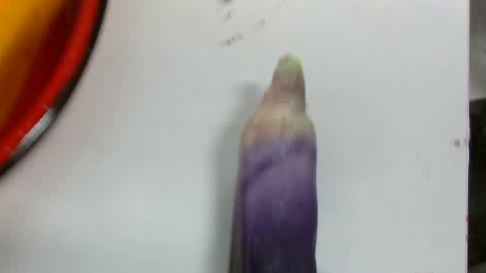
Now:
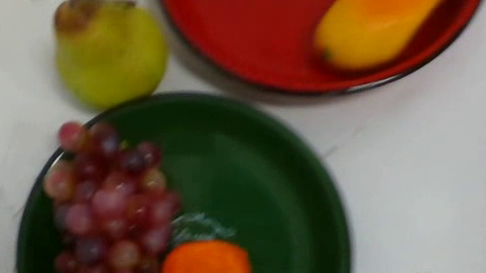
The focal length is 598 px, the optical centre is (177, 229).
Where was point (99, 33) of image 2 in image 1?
out of view
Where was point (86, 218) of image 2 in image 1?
out of view
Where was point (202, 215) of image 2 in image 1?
out of view
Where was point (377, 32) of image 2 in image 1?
out of view
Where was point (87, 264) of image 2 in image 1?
out of view
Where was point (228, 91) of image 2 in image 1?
out of view
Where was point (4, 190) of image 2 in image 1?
out of view
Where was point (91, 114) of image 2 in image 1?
out of view
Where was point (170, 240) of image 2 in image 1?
out of view
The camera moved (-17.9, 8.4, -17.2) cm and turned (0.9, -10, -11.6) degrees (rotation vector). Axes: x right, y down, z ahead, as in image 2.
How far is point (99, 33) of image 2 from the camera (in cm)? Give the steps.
Same point in image 1: out of view, so can't triangulate
Estimated depth: about 36.8 cm
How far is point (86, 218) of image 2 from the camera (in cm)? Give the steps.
Same point in image 1: out of view, so can't triangulate
Estimated depth: about 37.0 cm
